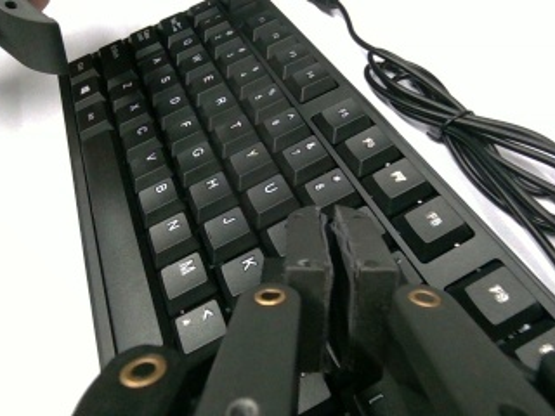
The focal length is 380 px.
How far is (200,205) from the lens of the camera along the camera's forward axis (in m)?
0.141

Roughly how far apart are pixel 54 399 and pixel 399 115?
0.178 m

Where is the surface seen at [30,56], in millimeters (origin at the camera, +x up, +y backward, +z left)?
(50, -126, 82)

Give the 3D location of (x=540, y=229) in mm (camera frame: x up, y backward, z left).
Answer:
(-7, -125, -89)

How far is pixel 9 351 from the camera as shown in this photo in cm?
14.6

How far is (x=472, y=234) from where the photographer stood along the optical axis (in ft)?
0.377

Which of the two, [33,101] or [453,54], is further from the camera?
[33,101]

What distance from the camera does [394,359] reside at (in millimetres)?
66

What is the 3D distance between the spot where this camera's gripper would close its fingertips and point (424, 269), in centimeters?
3.5

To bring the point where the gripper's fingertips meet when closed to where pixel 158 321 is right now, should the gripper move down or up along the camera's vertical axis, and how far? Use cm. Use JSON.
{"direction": "down", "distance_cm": 3.0}

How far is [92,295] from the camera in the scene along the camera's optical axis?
0.135 metres

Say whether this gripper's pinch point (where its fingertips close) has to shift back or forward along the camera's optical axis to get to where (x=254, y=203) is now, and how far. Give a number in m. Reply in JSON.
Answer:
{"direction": "forward", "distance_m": 0.024}

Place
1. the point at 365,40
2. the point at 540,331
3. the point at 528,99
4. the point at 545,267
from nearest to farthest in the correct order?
the point at 540,331, the point at 545,267, the point at 528,99, the point at 365,40

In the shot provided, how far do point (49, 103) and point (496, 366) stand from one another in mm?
262

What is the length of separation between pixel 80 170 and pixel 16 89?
0.125 metres

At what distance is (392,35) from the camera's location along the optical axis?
20.7 centimetres

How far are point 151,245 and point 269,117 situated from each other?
70mm

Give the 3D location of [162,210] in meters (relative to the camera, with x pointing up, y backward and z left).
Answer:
(-0.001, -0.144, 0.044)

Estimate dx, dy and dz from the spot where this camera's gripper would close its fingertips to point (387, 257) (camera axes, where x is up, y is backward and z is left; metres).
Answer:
(-0.003, 0.041, -0.009)

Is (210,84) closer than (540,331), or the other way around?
(540,331)

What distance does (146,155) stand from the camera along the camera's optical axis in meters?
0.162

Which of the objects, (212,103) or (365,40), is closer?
(212,103)

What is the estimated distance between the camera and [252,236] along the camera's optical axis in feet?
0.423

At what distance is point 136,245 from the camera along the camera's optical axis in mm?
139

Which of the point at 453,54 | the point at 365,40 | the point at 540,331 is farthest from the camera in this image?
the point at 365,40

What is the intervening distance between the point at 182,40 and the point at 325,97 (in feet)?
0.310

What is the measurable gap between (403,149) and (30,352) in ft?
0.522
